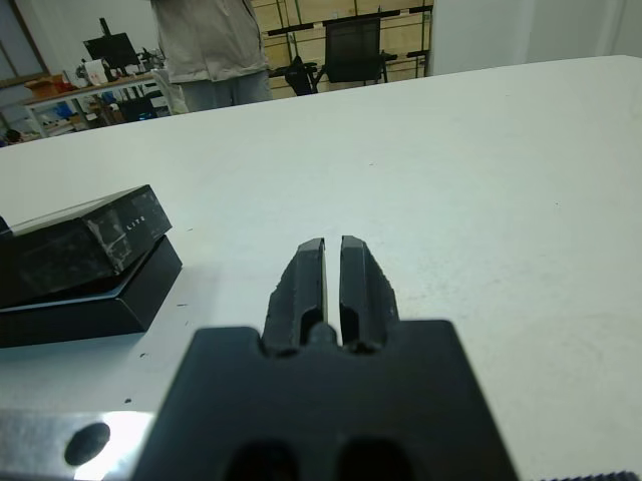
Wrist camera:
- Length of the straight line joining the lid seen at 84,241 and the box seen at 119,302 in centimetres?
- 2.7 centimetres
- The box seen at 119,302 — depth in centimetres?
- 12.2 centimetres
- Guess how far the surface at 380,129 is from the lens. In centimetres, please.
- 34.0 centimetres
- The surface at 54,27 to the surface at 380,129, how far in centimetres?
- 499.8 centimetres
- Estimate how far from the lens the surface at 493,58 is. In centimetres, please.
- 209.5 centimetres
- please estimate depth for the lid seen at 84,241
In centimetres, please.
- 11.2 centimetres
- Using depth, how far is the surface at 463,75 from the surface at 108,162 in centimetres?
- 58.8 centimetres
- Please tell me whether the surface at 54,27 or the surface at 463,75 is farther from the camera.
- The surface at 54,27
